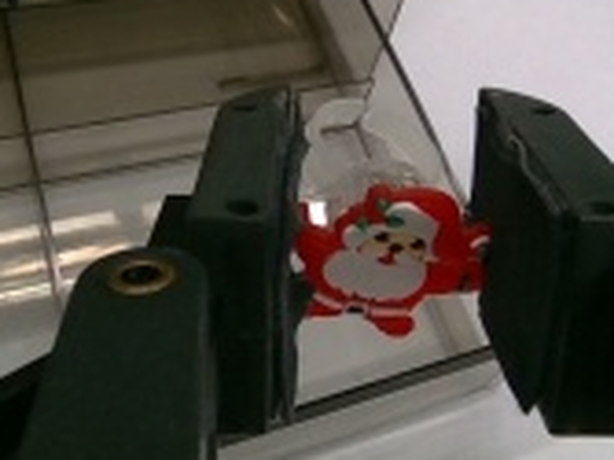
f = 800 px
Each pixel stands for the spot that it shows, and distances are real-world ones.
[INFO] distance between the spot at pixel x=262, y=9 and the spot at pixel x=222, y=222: 0.137 m
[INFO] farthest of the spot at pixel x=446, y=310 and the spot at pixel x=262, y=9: The spot at pixel x=262, y=9
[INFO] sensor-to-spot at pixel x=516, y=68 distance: 0.211 m
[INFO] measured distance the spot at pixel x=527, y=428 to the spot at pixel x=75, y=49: 0.131 m
